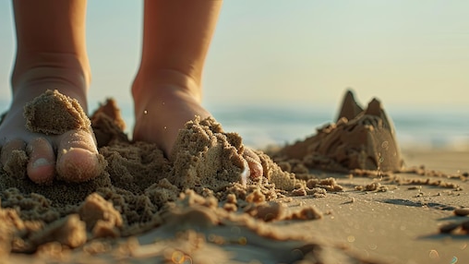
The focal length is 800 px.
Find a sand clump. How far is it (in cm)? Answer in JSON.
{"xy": [54, 114], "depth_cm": 54.3}
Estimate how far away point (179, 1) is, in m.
0.64
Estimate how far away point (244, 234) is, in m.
0.41
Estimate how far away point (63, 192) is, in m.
0.50
